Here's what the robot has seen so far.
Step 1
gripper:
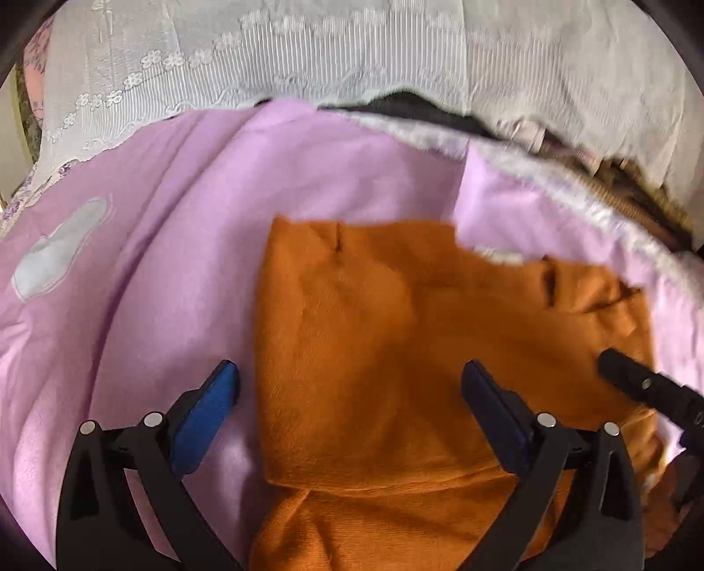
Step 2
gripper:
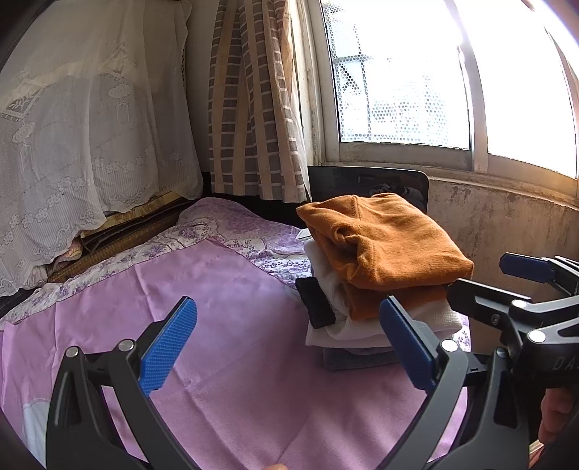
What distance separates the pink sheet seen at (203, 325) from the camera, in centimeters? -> 30.7
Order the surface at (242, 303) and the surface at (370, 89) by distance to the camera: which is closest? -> surface at (242, 303)
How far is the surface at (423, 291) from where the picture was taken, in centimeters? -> 17.8
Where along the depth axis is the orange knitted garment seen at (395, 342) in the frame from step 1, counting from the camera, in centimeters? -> 12.7
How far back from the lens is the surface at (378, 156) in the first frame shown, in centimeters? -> 25.6
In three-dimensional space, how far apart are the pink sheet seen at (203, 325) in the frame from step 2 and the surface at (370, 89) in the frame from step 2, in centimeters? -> 84.1
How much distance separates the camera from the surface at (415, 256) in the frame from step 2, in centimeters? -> 18.1
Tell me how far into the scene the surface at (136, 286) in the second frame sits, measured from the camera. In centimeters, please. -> 38.7
